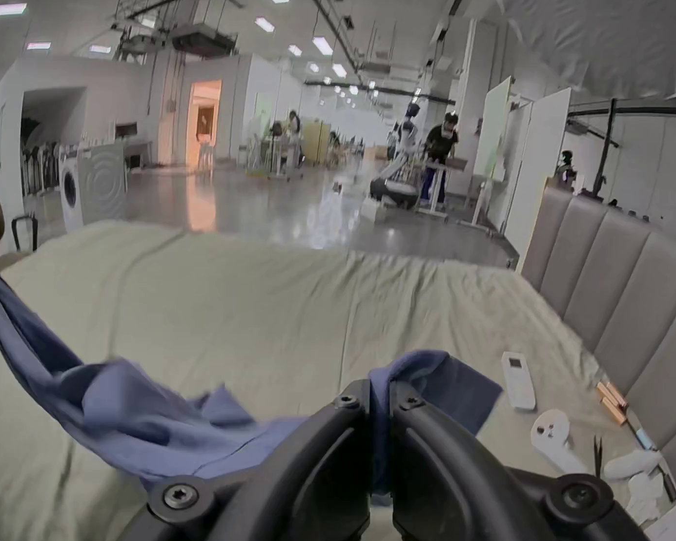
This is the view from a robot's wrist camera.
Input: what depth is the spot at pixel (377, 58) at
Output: Around 5.981 meters
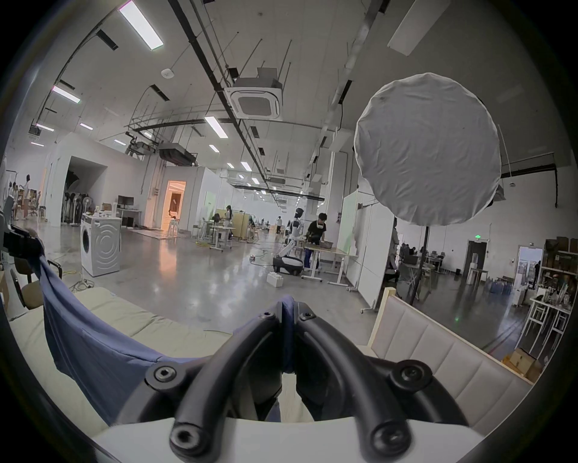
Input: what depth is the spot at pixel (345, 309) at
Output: Around 2.376 meters
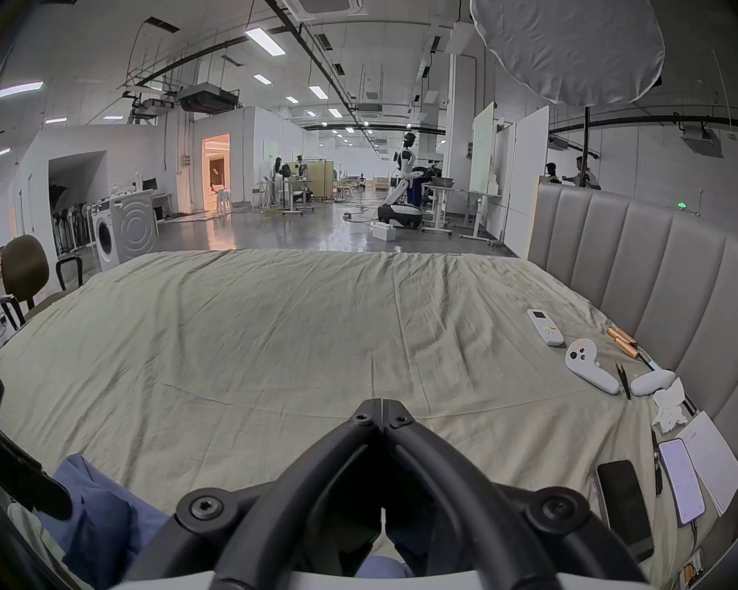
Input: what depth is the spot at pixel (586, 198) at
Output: Around 0.577 meters
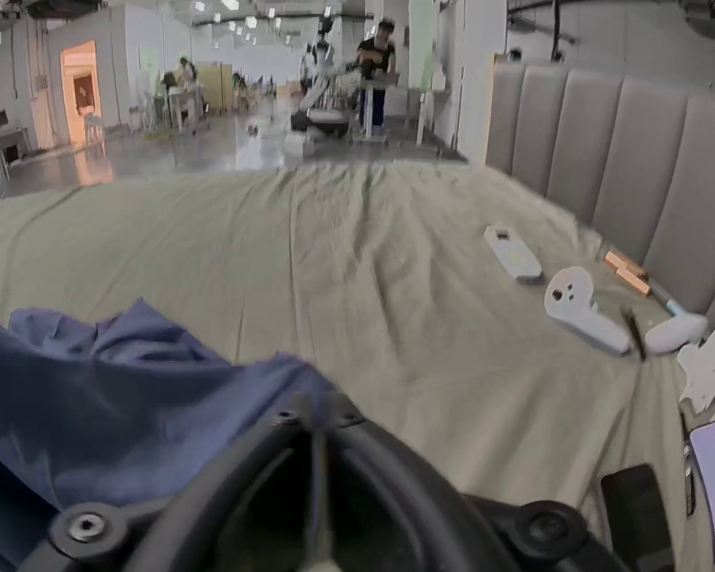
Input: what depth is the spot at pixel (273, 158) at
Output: Around 2.928 meters
